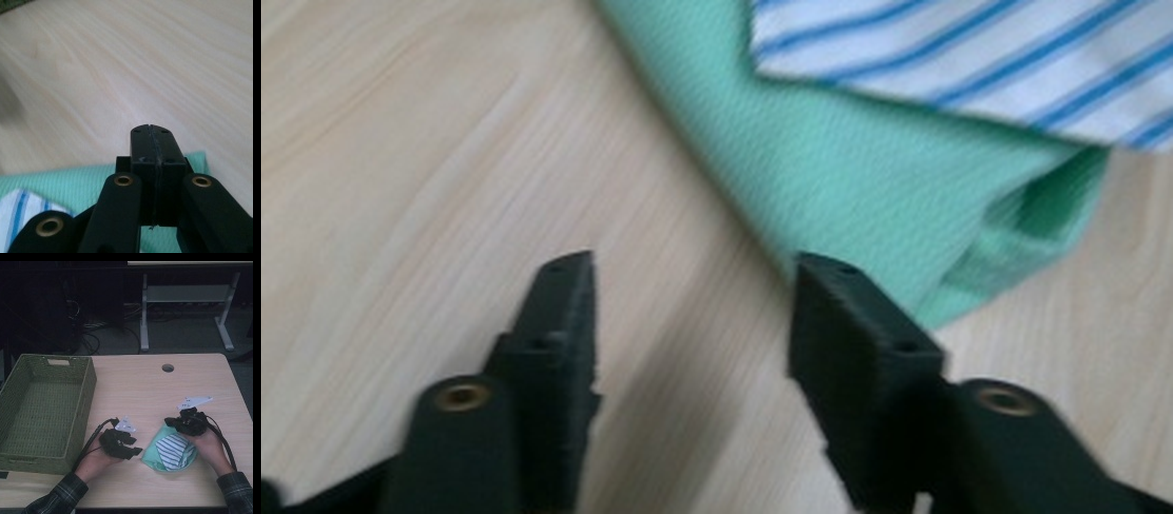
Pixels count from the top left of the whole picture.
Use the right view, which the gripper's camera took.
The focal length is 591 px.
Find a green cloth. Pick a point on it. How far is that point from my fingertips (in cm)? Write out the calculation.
Where the fingertips would meet: pixel (694, 302), depth ≈ 11.4 cm
Green cloth: pixel (867, 183), depth ≈ 13.2 cm
Ahead = object depth - fingertip depth = 13.2 - 11.4 = 1.8 cm
Right of the fingertips ≈ 4.1 cm
Down from the fingertips ≈ -2.6 cm
Total distance = sqrt(ahead^2 + right^2 + down^2) = sqrt(1.8^2 + 4.1^2 + (-2.6)^2) = 5.2 cm
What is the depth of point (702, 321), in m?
0.13
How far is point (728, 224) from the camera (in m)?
0.14
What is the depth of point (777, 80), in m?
0.14
